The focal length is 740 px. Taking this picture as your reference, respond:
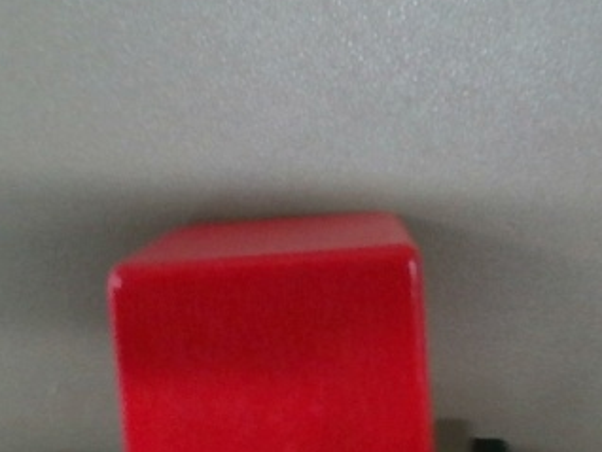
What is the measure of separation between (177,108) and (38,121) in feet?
0.095

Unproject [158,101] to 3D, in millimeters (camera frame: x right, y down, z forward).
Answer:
(-30, -26, 157)

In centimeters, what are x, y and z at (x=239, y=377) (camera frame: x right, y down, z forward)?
(-0.9, 2.3, 11.4)

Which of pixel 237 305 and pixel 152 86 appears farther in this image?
pixel 152 86

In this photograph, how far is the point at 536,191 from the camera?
0.509 ft

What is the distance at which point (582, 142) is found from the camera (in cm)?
15.3

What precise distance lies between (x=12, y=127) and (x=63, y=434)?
6.7 cm

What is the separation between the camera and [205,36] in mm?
154

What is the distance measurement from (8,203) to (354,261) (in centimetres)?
8.6

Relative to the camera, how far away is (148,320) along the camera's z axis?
11.3 centimetres

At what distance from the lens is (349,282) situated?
112mm

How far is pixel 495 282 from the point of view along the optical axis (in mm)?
158

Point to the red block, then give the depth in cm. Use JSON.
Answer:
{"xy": [273, 386], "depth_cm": 11.4}

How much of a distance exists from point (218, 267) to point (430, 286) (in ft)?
0.204

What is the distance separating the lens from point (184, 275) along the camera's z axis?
0.368 feet

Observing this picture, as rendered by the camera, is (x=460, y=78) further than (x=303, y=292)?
Yes

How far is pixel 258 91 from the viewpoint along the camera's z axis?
15.5cm
